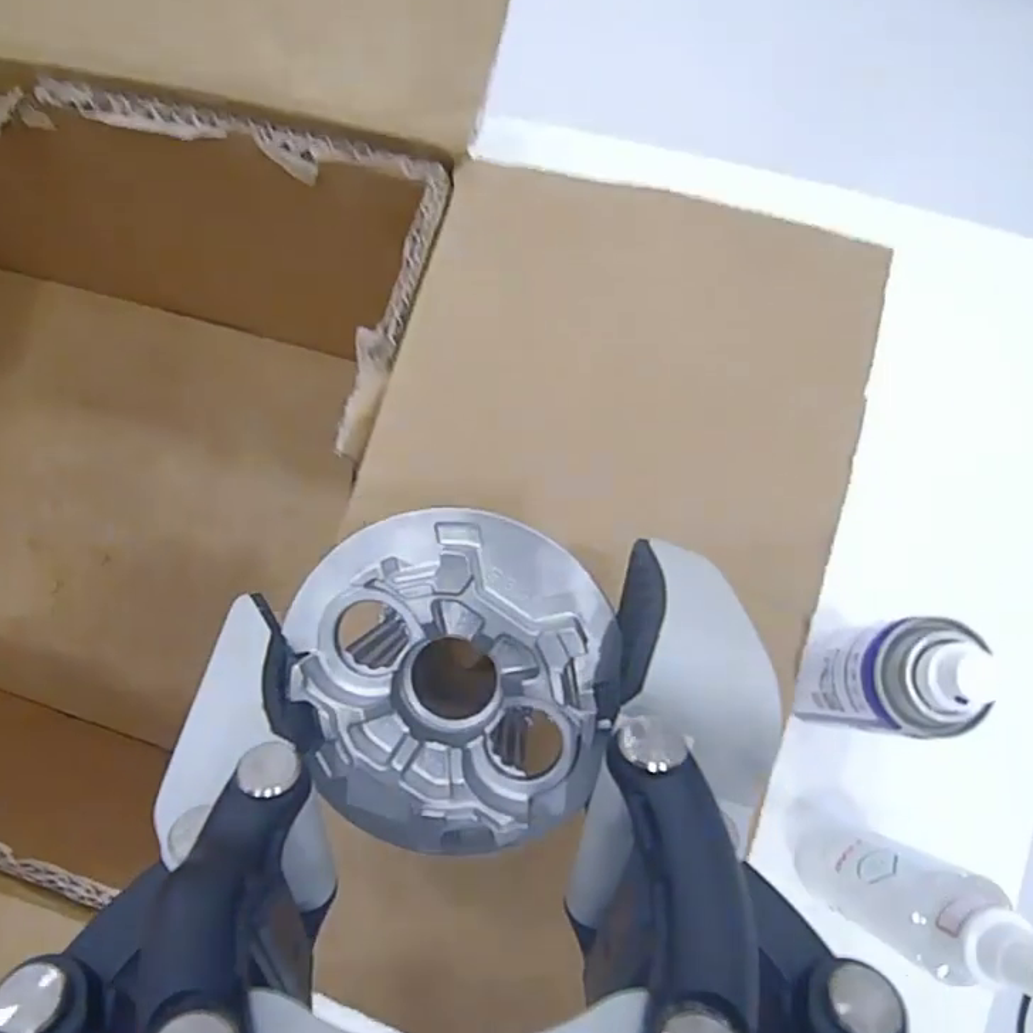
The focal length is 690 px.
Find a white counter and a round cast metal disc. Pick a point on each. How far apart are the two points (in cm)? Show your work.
White counter: pixel (965, 453), depth ≈ 33.1 cm
Round cast metal disc: pixel (453, 698), depth ≈ 11.4 cm
Difference across the image ≈ 25.8 cm
Depth difference = 33.1 - 11.4 = 21.7 cm
Distance = √(difference across the image² + depth difference²) = √(25.8² + 21.7²) = 33.7 cm
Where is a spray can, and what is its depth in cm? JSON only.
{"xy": [898, 678], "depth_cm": 23.0}
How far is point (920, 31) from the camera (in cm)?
101.4
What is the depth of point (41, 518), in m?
0.356
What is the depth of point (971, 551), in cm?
32.4
